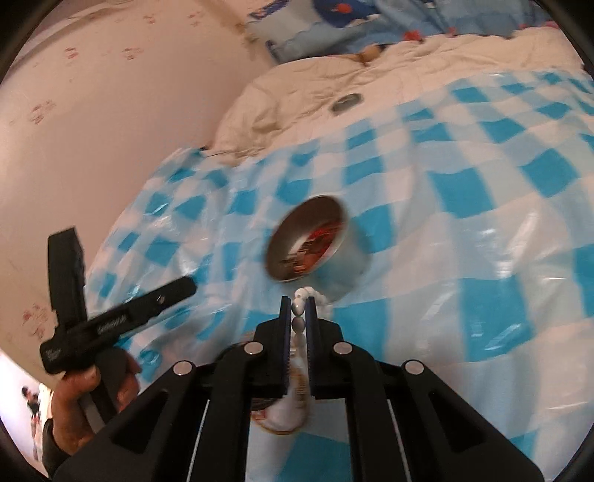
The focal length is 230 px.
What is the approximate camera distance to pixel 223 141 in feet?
2.113

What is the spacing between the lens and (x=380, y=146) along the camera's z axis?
28.7 cm

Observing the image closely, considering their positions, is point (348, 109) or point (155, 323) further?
point (348, 109)

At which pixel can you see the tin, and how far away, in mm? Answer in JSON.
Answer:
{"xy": [316, 246], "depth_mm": 224}

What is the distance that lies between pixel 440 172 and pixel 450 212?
0.051 meters

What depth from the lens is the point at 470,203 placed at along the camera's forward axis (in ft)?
0.464

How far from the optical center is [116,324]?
0.108 meters

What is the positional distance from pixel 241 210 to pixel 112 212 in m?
0.579

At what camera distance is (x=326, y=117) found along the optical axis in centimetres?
53.9

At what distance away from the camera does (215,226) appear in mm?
401

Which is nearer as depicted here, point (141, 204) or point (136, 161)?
point (141, 204)

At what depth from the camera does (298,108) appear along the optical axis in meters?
0.667

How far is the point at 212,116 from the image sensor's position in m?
0.831

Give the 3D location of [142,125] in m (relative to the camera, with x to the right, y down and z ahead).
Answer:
(-0.584, -0.462, 0.613)

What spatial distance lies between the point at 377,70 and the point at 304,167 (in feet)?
1.623

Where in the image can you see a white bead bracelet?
(299, 307)

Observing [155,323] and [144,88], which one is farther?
[144,88]

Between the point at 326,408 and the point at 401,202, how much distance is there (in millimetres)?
186

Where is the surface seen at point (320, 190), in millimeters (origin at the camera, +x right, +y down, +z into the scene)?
(30, -78, 295)
